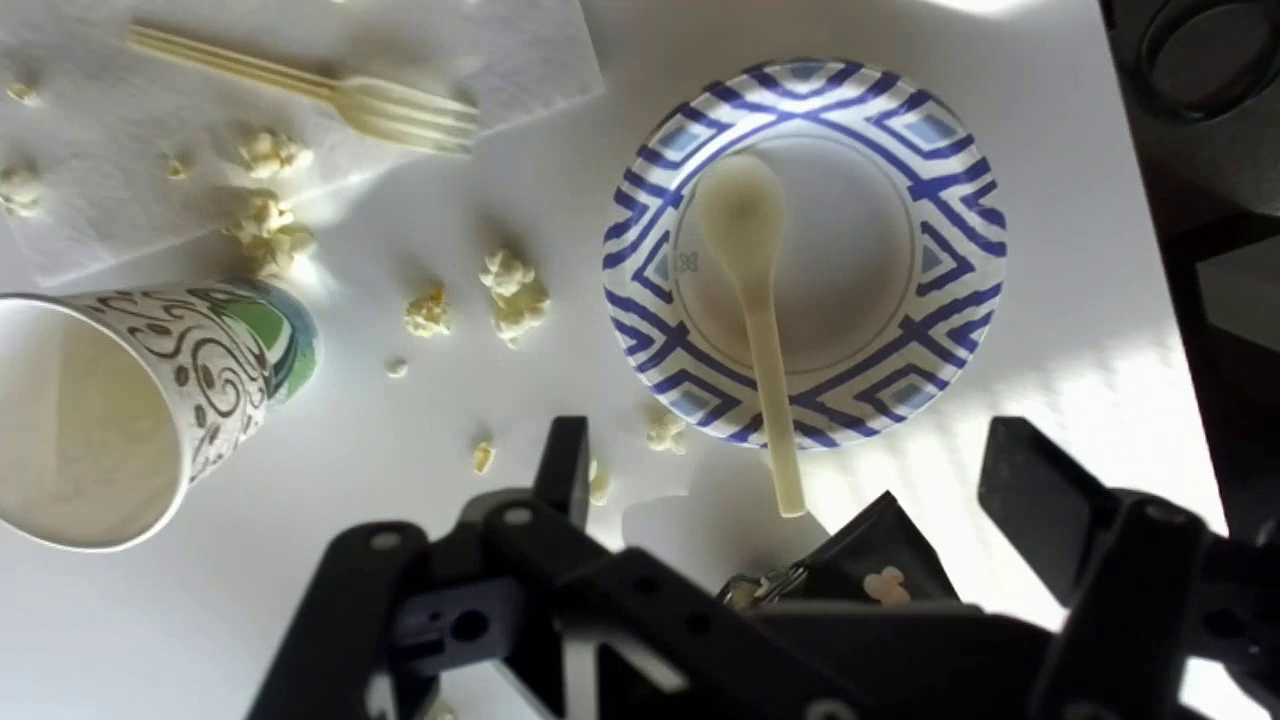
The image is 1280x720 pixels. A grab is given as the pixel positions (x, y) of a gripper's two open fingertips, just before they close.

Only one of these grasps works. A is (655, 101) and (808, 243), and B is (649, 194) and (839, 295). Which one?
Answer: A

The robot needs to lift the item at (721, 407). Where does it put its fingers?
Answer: [[708, 306], [814, 242]]

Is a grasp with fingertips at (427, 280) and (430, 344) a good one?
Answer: Yes

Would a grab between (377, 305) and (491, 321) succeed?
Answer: No

